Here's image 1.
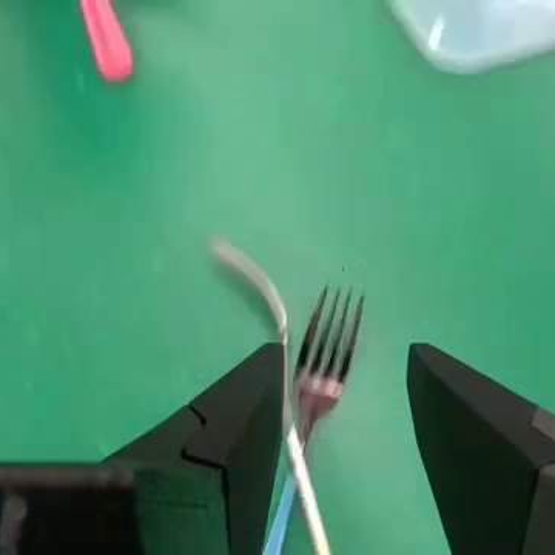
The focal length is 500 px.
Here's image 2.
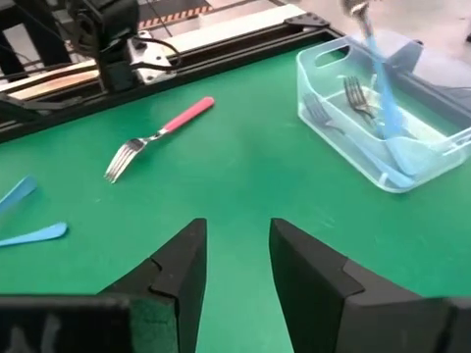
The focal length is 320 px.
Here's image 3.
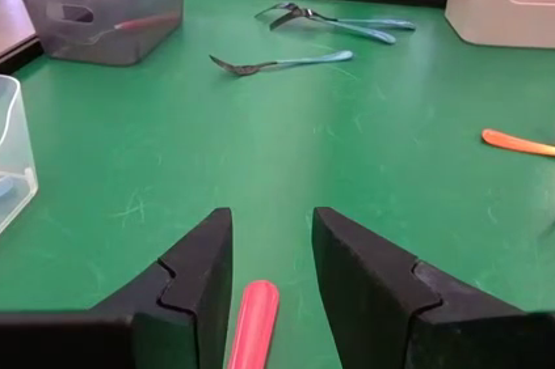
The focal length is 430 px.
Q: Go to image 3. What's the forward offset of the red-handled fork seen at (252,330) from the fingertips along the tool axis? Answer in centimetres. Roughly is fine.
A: 8 cm forward.
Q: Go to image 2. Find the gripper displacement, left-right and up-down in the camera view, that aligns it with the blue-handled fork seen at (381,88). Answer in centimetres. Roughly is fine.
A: Shift it 23 cm right and 2 cm up.
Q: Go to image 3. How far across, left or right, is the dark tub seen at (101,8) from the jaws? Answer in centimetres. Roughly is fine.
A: Close to 15 cm left.
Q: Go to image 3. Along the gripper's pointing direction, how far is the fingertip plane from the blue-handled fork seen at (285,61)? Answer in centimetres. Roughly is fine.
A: 40 cm more.
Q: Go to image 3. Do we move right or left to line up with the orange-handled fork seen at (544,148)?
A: Pretty sure it's right.
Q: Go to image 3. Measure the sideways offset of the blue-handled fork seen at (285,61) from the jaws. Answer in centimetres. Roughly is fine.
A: 5 cm right.
